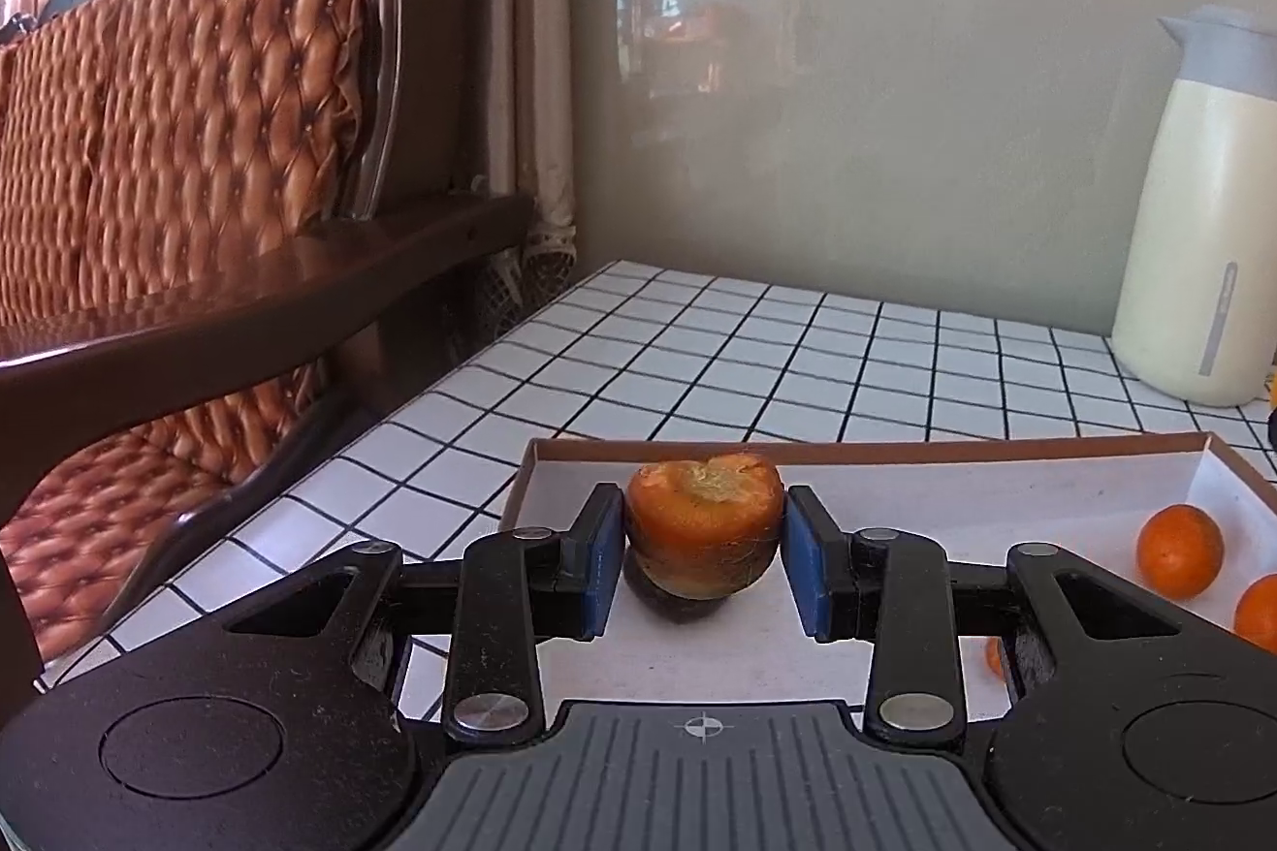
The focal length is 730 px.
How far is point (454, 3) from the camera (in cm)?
54.6
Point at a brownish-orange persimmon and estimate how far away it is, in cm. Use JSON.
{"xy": [706, 537], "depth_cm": 13.5}
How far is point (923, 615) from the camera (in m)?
0.078
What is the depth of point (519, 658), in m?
0.070
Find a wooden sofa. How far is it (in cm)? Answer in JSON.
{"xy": [173, 202], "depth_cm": 55.9}
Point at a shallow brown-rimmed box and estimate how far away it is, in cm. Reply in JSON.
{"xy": [900, 450], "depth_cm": 29.7}
